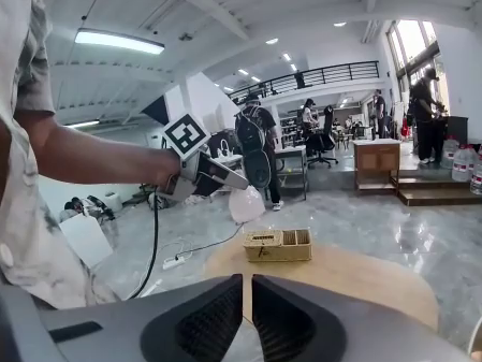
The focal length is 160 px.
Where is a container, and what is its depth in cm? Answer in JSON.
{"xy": [275, 245], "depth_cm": 72.2}
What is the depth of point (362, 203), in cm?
199.6
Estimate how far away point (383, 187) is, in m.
2.04
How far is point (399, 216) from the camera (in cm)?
150.1
